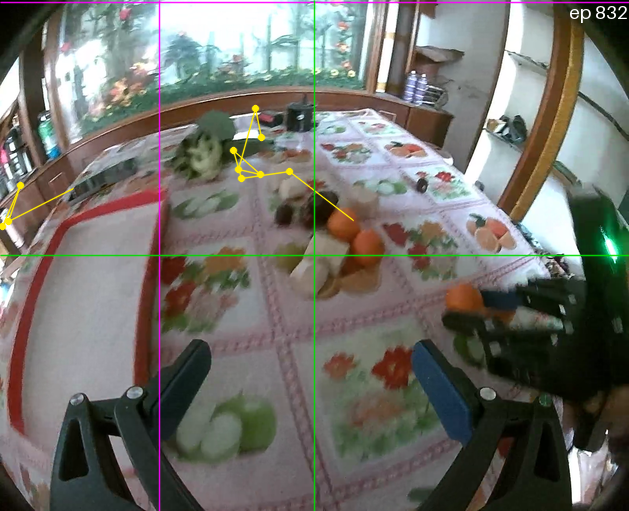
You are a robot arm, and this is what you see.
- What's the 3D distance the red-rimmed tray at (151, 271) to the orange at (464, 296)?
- 0.262 meters.
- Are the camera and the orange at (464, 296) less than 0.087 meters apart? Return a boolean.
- False
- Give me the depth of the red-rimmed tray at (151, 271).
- 0.178 meters.
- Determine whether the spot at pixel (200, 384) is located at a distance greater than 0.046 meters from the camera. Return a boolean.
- True
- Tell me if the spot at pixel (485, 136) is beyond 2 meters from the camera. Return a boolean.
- False
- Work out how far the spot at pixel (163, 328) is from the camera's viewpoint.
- 0.169 meters.
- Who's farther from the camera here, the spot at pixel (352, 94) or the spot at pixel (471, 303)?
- The spot at pixel (352, 94).
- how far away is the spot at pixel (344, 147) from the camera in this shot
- 0.409 meters.
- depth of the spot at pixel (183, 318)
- 0.177 meters.
